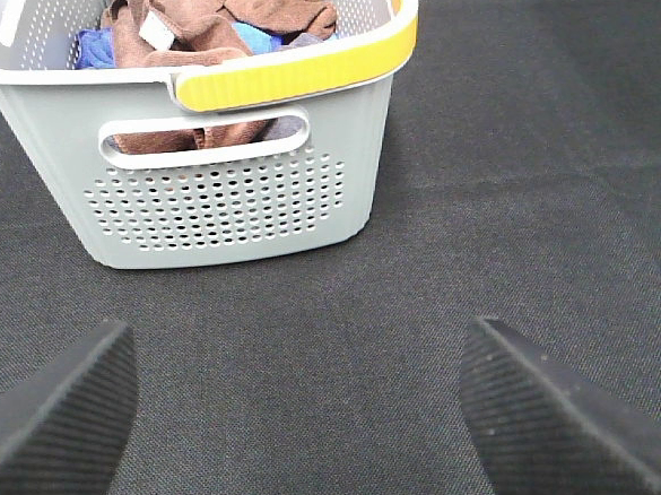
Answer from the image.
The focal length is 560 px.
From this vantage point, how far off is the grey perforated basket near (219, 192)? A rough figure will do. 37 centimeters
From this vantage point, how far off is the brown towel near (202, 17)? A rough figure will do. 47 centimeters
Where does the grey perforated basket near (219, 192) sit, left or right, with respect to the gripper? left
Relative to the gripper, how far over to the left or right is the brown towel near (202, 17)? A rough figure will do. left 7 centimeters
